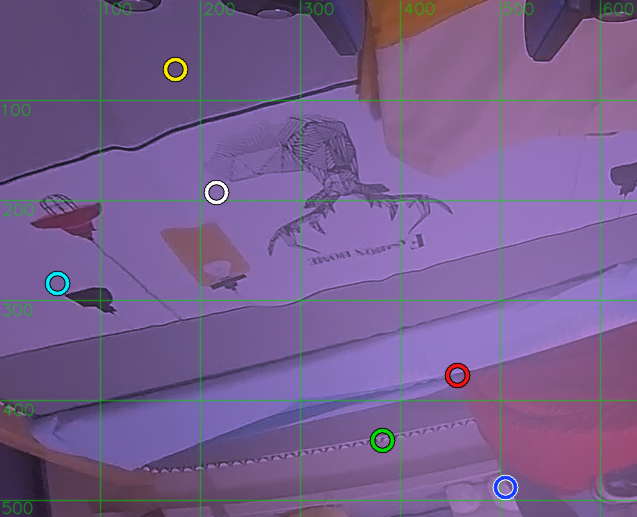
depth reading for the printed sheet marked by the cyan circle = 66 centimeters.
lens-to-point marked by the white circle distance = 55 centimeters.
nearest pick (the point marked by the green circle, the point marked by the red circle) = The point marked by the red circle.
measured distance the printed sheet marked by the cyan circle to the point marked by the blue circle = 111 centimeters.
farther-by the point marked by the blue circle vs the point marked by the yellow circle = 94 centimeters.
